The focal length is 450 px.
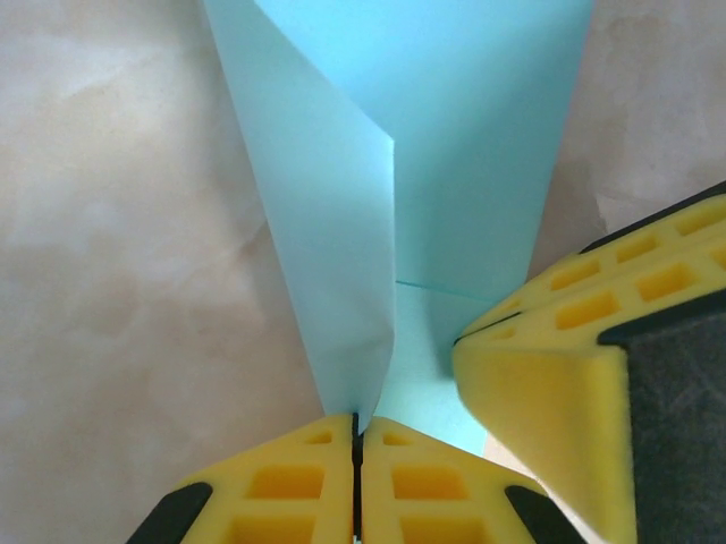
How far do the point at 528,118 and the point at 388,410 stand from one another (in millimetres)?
78

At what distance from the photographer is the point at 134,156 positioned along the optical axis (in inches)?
3.24

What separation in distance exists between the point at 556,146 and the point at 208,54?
0.09 m

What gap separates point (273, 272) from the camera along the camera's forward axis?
3.68 inches

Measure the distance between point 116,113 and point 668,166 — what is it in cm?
14.2

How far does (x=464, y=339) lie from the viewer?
0.10 meters

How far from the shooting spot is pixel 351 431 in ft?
0.27

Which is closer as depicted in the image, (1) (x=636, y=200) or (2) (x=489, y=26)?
(2) (x=489, y=26)

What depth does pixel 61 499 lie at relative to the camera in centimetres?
8.4

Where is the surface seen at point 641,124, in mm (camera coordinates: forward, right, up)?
(123, 79, 42)

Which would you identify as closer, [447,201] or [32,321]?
[32,321]

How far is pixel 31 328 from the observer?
0.08 meters

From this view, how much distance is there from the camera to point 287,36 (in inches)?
3.57

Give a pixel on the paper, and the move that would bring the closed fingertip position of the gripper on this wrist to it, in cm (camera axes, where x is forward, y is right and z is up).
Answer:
[477, 136], offset (1.1, 2.8, 6.7)

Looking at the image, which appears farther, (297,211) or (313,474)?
(297,211)

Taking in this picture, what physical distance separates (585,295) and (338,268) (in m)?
0.05

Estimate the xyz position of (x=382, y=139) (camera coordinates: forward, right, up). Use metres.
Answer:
(0.097, 0.006, 0.030)

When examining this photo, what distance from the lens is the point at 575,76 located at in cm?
11.3
